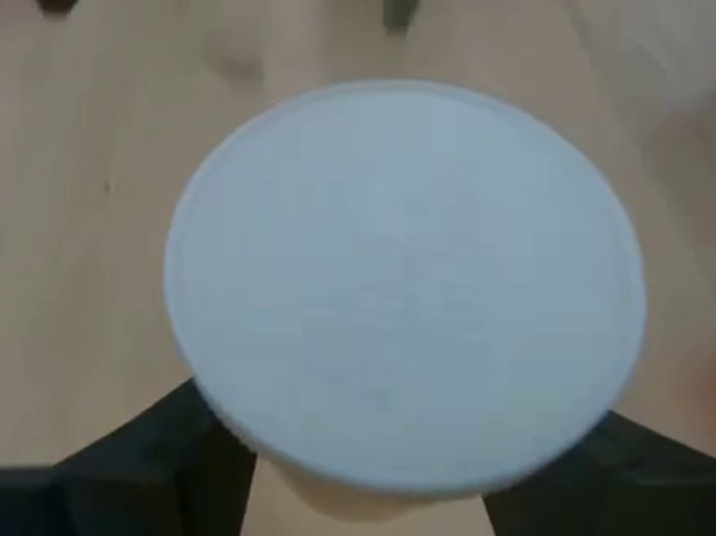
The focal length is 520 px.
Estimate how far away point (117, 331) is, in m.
0.243
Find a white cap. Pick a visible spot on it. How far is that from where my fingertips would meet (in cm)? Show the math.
Where the fingertips would meet: pixel (352, 376), depth ≈ 10.9 cm
White cap: pixel (406, 280), depth ≈ 4.8 cm
Ahead = object depth - fingertip depth = 4.8 - 10.9 = -6.1 cm
Right of the fingertips ≈ -0.1 cm
Down from the fingertips ≈ -1.9 cm
Total distance = √(ahead² + right² + down²) = √((-6.1)² + (-0.1)² + (-1.9)²) = 6.4 cm
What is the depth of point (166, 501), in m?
0.057
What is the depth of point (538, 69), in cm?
35.8
